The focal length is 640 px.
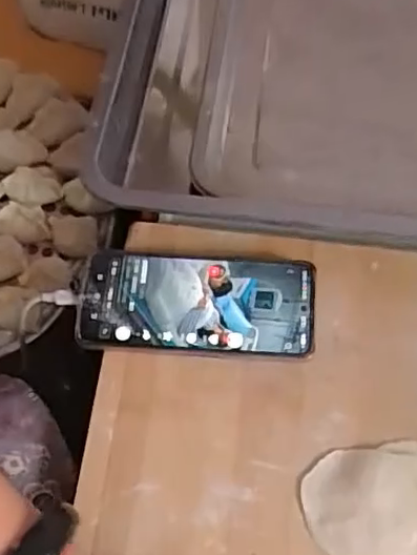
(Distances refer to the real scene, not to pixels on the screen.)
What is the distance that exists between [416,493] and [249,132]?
12.23 inches

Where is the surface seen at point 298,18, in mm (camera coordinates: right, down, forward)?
(84, -238, 640)

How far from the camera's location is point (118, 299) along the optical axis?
0.45m

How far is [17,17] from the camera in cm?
74.5

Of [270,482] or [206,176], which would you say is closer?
[270,482]

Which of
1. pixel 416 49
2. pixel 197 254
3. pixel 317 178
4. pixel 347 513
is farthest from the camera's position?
pixel 416 49

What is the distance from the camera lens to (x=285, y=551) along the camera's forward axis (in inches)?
14.84

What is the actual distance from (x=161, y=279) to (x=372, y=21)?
1.092ft

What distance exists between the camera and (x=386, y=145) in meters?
0.54

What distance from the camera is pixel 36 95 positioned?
606 mm

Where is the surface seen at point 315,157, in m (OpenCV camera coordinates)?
(0.086, -0.094, 0.535)

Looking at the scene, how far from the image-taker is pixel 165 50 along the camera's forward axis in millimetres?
614

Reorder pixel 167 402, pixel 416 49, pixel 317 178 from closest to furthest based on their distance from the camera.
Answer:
pixel 167 402
pixel 317 178
pixel 416 49

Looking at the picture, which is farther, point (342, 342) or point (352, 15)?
point (352, 15)

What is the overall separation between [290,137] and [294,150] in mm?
16

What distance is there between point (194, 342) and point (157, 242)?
0.09 meters

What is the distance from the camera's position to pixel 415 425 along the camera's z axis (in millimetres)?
414

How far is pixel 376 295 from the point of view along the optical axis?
18.52 inches

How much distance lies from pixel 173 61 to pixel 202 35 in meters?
0.03

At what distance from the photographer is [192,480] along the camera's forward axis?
397 millimetres

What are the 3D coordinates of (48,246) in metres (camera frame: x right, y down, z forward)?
(-0.139, -0.025, 0.562)

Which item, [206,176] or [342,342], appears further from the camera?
[206,176]

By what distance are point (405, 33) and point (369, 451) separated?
39.3cm
